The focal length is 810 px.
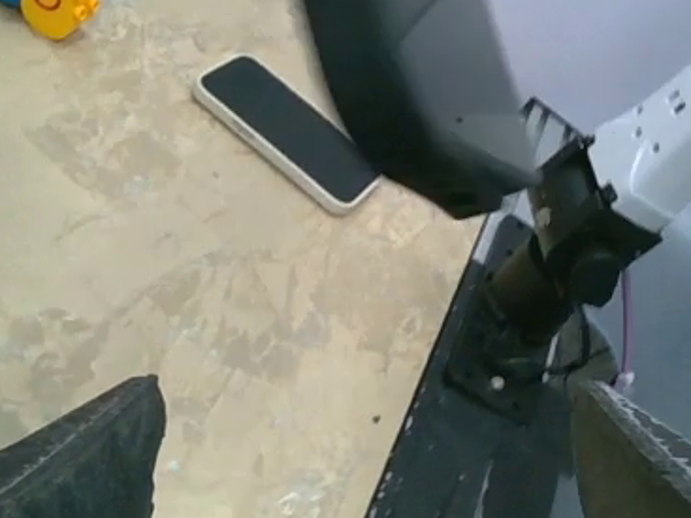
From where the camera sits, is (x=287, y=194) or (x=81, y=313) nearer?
(x=81, y=313)

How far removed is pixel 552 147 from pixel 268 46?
0.987ft

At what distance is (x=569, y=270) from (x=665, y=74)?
34.4cm

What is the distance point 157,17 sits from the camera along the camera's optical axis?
25.43 inches

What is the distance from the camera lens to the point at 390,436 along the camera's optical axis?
0.51 m

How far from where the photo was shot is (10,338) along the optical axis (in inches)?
17.15

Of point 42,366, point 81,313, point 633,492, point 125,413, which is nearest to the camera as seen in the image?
point 633,492

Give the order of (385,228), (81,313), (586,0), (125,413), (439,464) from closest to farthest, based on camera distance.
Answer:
(125,413) → (81,313) → (439,464) → (385,228) → (586,0)

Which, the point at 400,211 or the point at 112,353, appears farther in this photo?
the point at 400,211

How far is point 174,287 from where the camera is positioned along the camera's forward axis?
502 millimetres

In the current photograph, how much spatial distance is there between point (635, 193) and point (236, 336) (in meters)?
0.26

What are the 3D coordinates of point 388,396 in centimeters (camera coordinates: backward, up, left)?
(-52.4, -8.9, -2.9)

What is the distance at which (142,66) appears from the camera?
1.983 ft

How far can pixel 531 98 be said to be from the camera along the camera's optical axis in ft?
2.75

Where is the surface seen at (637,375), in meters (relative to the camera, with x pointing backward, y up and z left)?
(-0.640, -0.095, -0.238)

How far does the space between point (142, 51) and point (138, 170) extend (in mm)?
119

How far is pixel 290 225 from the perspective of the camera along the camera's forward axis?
0.58m

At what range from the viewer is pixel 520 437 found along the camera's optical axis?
1.784 ft

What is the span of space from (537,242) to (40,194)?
32.8cm

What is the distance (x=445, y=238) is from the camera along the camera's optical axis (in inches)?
25.43

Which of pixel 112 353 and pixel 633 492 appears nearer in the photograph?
pixel 633 492

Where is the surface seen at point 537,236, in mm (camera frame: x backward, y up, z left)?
(-546, 15, -132)

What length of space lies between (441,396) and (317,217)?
158 mm
